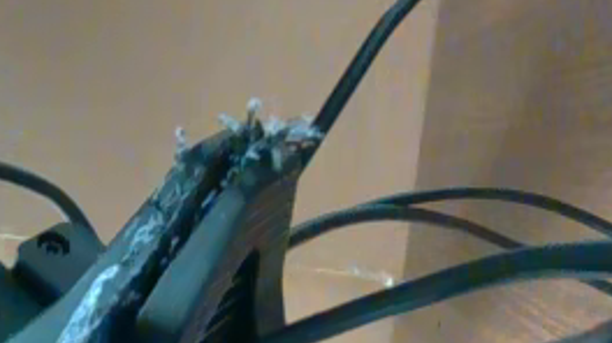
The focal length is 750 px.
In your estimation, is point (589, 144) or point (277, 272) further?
point (589, 144)

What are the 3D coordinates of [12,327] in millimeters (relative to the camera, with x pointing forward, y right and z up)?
(166, -69, -36)

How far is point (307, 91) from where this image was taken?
2.880 ft

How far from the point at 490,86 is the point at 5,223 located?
532 millimetres

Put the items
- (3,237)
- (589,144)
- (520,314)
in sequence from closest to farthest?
(589,144) → (520,314) → (3,237)

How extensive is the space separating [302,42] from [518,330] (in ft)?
1.342

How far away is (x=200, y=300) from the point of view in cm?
11.0

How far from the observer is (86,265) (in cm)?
17.9

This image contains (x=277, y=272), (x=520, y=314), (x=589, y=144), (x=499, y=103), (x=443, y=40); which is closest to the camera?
(x=277, y=272)

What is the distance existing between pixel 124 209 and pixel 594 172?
492 mm

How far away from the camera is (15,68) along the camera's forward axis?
0.825 m

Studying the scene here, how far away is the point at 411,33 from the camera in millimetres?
901

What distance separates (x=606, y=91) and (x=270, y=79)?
0.396 meters

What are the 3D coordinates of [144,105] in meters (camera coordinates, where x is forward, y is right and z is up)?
(0.847, -0.183, 0.075)

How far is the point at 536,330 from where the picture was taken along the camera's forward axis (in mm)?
595

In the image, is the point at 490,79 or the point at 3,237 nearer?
the point at 490,79

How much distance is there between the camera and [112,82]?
2.762ft

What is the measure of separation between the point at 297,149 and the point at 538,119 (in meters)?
0.568

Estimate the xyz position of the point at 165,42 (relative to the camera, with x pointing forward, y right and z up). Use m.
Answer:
(0.853, -0.160, 0.144)

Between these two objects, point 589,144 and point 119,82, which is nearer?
point 589,144

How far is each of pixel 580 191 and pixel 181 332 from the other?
503 mm

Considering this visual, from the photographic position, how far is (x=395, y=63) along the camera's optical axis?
89.7 centimetres

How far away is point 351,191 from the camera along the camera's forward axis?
885 mm
